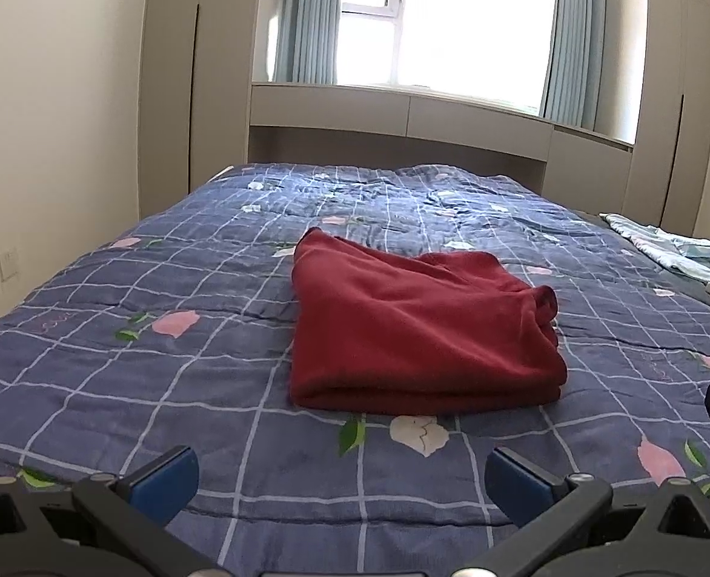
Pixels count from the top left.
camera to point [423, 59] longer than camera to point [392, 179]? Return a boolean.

True

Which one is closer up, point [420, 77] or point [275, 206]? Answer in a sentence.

Comparing point [420, 77] with point [275, 206], the nearer to the camera is point [275, 206].

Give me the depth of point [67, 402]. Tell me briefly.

Point [67, 402] has a depth from the camera of 0.25 meters.

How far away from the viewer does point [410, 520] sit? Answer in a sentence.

Seen from the camera, point [410, 520] lies at a depth of 0.21 meters.

